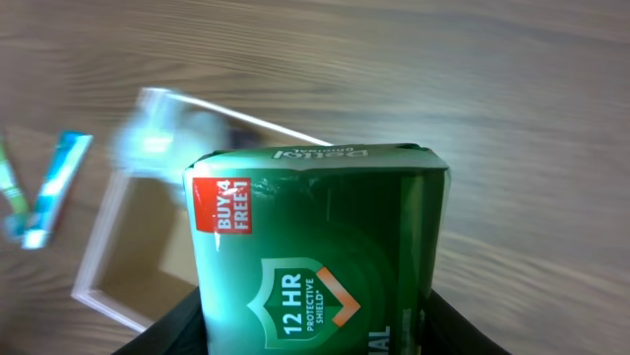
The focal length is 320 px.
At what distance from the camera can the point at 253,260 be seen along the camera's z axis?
0.215 ft

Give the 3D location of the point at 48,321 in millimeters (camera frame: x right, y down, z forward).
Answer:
(-323, 179, 389)

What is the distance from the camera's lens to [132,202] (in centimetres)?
28.7

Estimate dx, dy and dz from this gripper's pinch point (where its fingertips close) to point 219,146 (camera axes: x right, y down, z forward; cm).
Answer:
(-7.4, -5.8, 15.9)

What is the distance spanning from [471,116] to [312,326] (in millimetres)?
307

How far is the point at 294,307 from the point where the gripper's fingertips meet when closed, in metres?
0.03

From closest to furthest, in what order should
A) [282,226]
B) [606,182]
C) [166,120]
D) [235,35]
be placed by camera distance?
[282,226] → [166,120] → [606,182] → [235,35]

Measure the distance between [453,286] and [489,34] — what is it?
25.2 cm

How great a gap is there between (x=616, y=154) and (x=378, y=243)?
0.35 m

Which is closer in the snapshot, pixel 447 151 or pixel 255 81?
pixel 447 151

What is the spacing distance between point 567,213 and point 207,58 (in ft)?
1.34

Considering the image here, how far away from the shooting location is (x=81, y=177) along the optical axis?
39.7cm

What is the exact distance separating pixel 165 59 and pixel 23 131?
0.23 m

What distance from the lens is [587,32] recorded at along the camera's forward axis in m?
0.30

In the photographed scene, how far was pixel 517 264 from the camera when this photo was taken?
29.6 centimetres

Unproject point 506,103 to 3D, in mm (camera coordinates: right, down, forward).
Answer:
(190, -71, 309)

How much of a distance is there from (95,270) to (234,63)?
0.25 metres

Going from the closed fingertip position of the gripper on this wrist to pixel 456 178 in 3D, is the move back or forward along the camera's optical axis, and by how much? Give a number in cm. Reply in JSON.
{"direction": "forward", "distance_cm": 21.8}

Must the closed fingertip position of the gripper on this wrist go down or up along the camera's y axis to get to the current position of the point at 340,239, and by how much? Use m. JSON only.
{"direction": "up", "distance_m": 0.022}

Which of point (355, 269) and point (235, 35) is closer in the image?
point (355, 269)

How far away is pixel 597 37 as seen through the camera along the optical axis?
0.979 ft

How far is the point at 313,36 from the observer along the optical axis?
0.35 metres

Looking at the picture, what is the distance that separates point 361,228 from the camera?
63 millimetres

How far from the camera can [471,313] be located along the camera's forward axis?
11.81 inches

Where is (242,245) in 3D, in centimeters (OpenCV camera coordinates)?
(-1.4, 1.4, 6.5)

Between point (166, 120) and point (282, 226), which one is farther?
point (166, 120)

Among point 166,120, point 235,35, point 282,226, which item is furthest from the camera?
point 235,35
